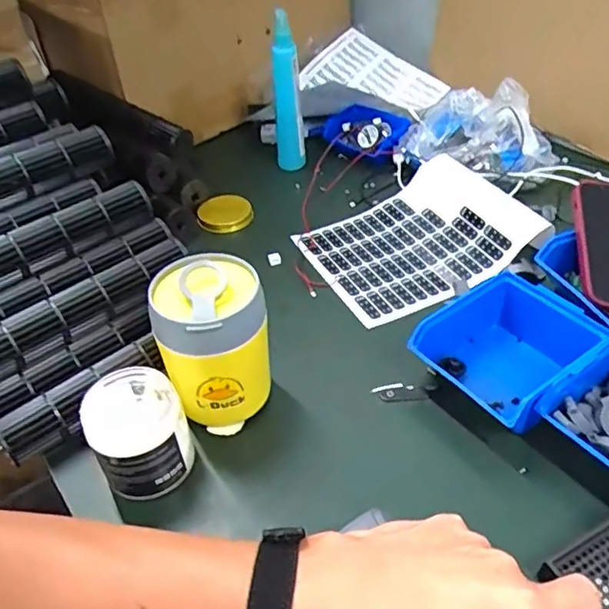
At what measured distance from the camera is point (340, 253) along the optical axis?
2.379 ft

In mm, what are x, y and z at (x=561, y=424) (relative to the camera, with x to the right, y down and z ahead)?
(208, 97, 478)

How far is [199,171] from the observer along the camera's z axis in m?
0.89

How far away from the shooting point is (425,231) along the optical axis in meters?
0.74

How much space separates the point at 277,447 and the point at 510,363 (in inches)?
9.25

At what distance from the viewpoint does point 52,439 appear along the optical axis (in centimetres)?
51.1

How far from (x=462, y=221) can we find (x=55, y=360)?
0.48m

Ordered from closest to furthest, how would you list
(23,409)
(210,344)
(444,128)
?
(210,344), (23,409), (444,128)

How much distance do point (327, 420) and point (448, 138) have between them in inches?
18.18

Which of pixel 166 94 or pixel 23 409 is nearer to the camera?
pixel 23 409

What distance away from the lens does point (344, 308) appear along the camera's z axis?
0.64 metres

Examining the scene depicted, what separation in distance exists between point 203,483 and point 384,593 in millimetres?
239

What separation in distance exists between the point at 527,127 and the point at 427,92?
0.999 feet

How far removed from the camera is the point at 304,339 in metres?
0.62

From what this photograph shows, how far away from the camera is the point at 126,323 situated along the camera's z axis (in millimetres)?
585

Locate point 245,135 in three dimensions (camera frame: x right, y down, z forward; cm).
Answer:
(-9.7, -27.7, 97.2)

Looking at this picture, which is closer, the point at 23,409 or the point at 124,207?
the point at 23,409

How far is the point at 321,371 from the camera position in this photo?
586 millimetres

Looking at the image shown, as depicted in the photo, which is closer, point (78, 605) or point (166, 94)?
point (78, 605)

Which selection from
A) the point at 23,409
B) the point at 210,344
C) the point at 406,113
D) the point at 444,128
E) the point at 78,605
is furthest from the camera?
the point at 406,113

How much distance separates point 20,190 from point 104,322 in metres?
0.17

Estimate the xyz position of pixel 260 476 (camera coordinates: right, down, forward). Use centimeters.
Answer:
(-3.9, 15.2, 52.4)

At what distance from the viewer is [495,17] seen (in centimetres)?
95.3
